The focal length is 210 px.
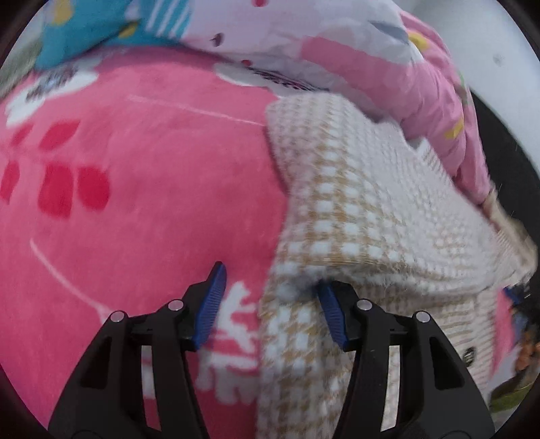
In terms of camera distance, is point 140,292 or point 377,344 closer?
point 377,344

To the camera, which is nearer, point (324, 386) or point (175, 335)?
point (175, 335)

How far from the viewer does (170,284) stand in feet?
0.34

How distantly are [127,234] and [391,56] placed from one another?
0.38 meters

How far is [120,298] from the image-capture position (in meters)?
0.09

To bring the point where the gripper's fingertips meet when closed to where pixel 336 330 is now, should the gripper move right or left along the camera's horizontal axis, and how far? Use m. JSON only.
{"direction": "right", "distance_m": 0.030}

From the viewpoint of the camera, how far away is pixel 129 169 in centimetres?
12.8

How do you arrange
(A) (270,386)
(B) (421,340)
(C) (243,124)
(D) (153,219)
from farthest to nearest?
(C) (243,124) → (D) (153,219) → (A) (270,386) → (B) (421,340)

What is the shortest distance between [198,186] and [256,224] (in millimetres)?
50

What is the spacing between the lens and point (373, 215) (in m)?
0.13

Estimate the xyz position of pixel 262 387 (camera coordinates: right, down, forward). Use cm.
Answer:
(-0.5, 10.0, 9.0)

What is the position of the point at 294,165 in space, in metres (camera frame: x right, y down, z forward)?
(0.017, -0.036, 0.147)

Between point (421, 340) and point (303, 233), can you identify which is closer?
point (421, 340)

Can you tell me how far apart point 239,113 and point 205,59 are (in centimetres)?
18.3

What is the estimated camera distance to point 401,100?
0.859 ft

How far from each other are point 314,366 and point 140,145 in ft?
0.69

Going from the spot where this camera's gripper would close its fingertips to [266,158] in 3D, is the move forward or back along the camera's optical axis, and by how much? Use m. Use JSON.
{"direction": "forward", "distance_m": 0.052}

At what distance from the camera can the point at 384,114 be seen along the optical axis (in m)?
0.31

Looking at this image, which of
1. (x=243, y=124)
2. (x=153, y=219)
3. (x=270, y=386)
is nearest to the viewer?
(x=270, y=386)

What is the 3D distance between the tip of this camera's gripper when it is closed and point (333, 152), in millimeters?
88

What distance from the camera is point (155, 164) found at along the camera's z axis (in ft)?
0.45

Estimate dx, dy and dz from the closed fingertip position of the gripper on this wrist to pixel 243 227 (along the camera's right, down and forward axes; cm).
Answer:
(-1.8, -2.7, 1.0)

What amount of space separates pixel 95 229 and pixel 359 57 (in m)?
0.36

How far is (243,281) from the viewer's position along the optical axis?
0.399ft

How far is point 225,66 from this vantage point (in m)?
0.28

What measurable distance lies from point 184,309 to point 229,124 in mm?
177

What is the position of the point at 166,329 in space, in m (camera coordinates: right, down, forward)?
(-0.040, 0.043, 0.063)
